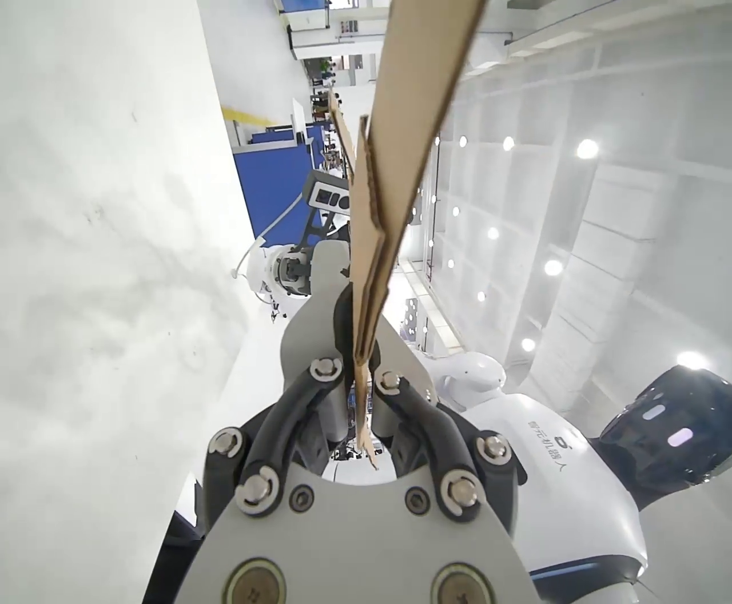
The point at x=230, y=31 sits 240 cm from the camera.
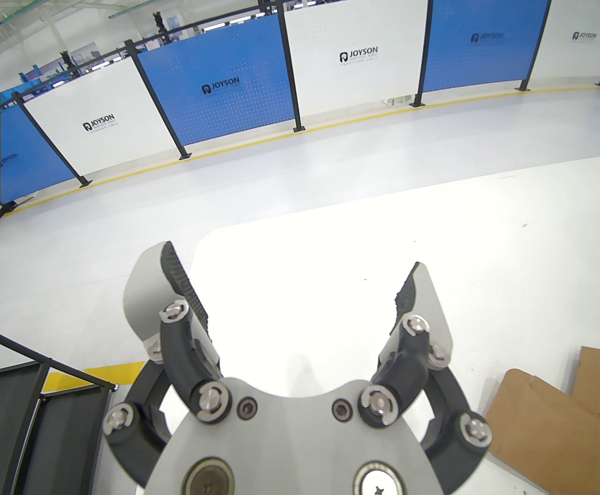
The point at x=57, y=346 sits 123 cm from the camera.
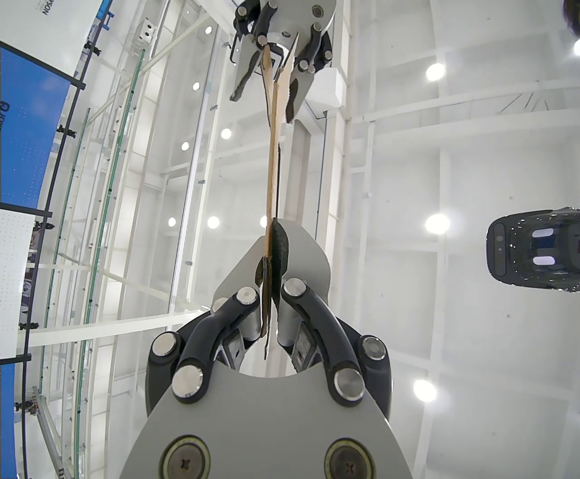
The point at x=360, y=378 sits 6 cm from the camera.
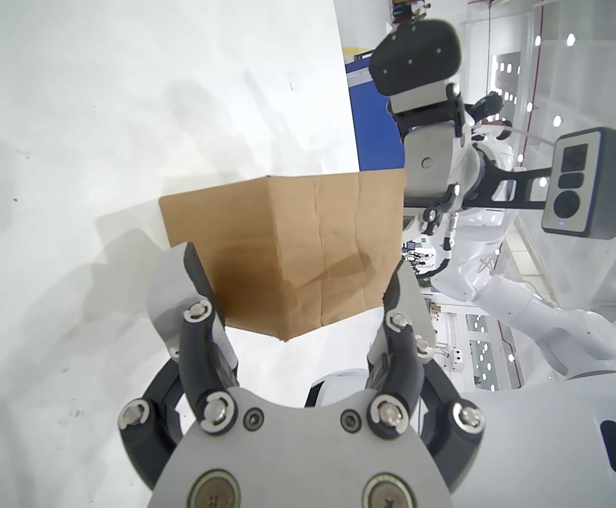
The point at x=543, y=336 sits 44 cm from the camera.
